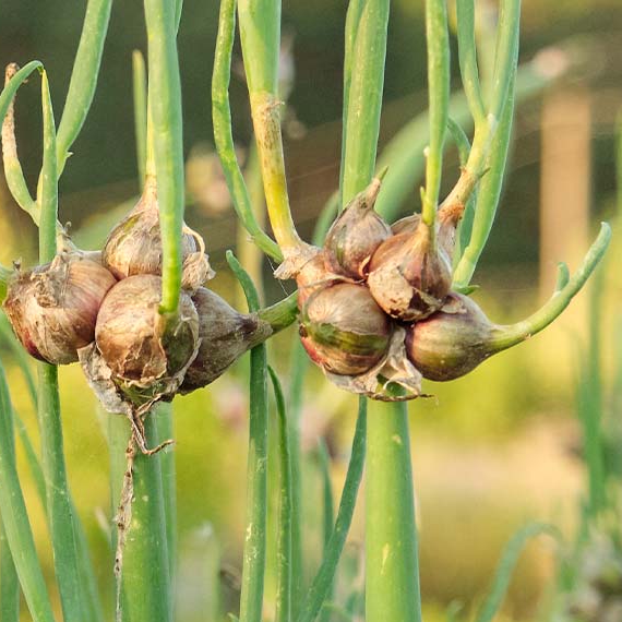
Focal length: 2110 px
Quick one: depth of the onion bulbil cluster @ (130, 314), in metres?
0.406 m
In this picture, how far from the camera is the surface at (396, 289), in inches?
16.2 in
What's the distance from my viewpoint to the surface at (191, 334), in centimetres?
40.8 cm
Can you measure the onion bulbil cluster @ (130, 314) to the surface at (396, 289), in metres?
0.052 m
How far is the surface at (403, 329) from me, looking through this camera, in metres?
0.420 m
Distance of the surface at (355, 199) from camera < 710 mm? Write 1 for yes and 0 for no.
1
